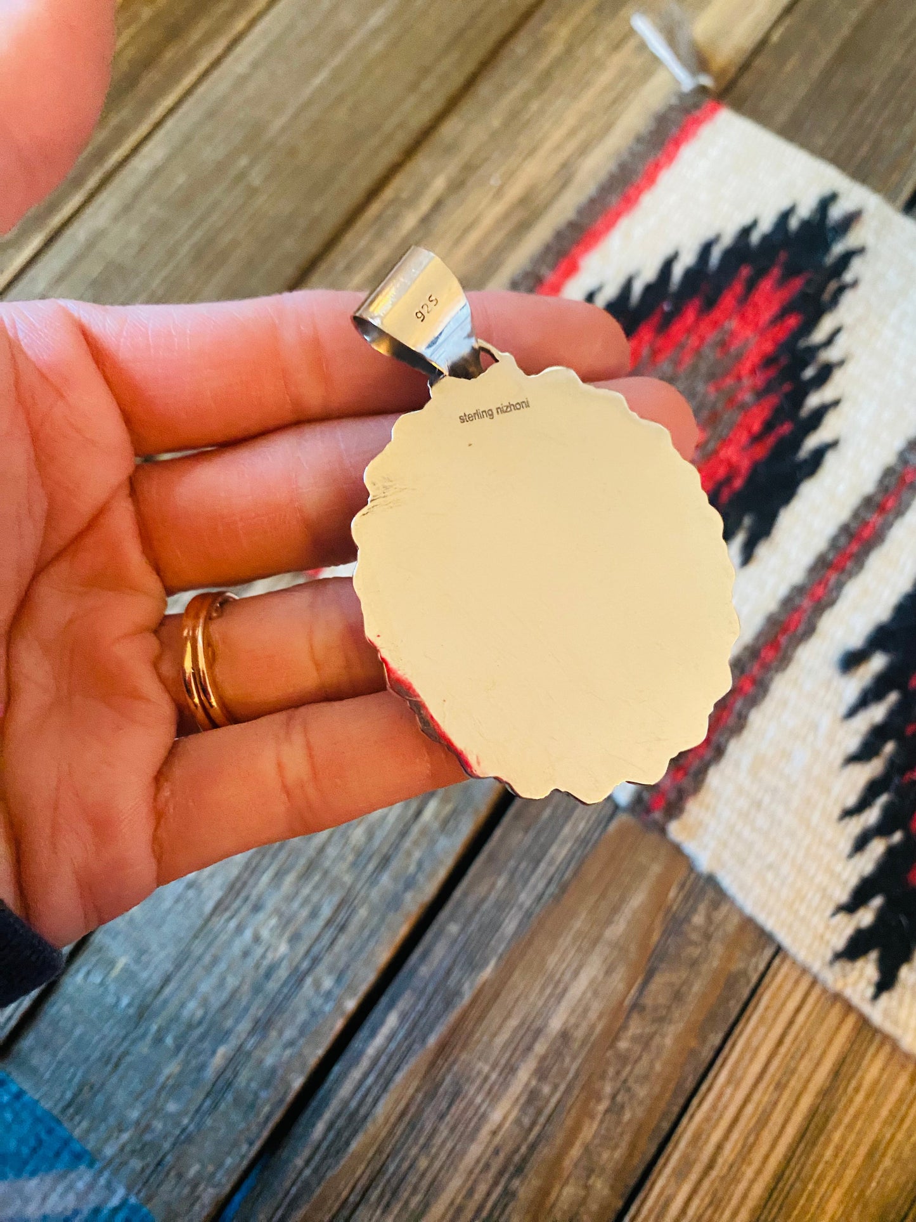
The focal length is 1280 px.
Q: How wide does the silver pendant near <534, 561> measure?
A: 4.8 cm
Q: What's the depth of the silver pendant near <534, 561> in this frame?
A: 16.9 cm
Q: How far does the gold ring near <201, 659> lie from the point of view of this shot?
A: 17.9 cm
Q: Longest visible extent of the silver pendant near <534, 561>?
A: 7.5 cm
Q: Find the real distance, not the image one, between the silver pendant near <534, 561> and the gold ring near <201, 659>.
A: 4.9 cm
